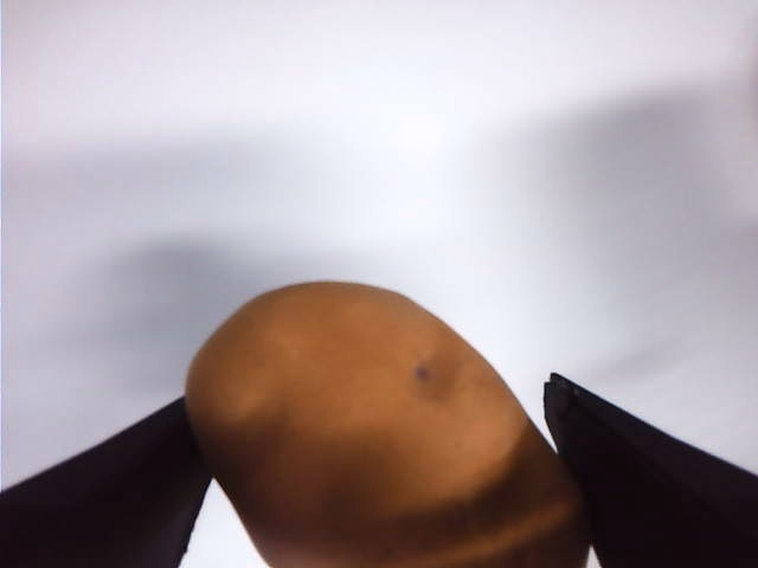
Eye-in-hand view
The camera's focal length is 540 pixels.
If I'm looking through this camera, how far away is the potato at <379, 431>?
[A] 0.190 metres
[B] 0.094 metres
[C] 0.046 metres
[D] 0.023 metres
[B] 0.094 metres
